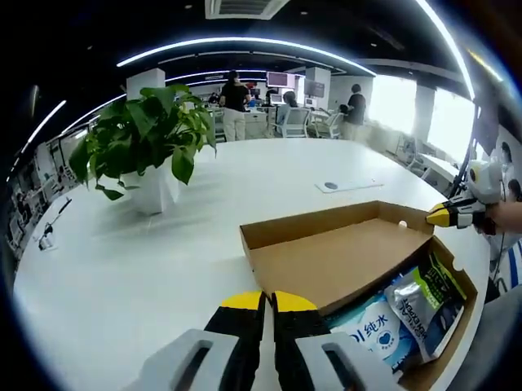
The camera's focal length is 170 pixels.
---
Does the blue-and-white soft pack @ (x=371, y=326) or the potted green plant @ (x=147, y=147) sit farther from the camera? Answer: potted green plant
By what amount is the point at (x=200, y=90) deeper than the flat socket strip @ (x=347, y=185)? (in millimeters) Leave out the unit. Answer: 4189
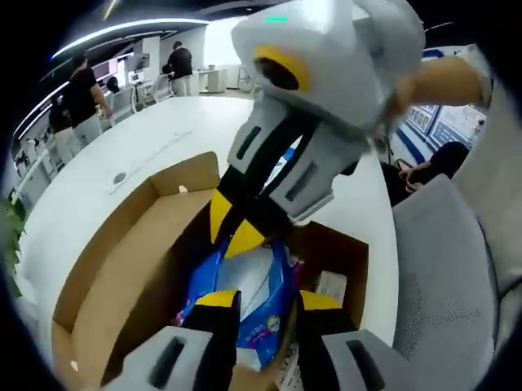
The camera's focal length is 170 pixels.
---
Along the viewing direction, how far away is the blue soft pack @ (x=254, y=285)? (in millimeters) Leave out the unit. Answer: 147
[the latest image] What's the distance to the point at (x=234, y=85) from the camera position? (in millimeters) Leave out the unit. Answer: 3548
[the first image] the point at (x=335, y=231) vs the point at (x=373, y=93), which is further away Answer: point at (x=373, y=93)
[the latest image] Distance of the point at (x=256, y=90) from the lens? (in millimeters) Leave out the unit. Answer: 2046
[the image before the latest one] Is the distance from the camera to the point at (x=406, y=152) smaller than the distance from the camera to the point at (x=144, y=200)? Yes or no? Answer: no
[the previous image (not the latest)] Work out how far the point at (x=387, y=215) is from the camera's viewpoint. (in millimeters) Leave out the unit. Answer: 301
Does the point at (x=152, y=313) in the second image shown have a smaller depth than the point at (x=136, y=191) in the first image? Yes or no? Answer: yes
